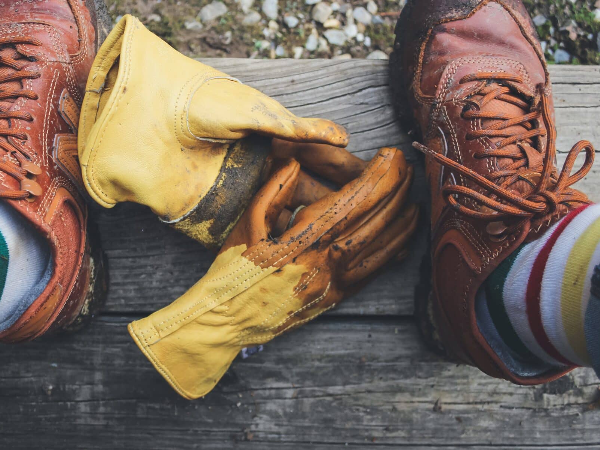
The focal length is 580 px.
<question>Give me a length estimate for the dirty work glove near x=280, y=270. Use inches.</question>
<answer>8.6</answer>
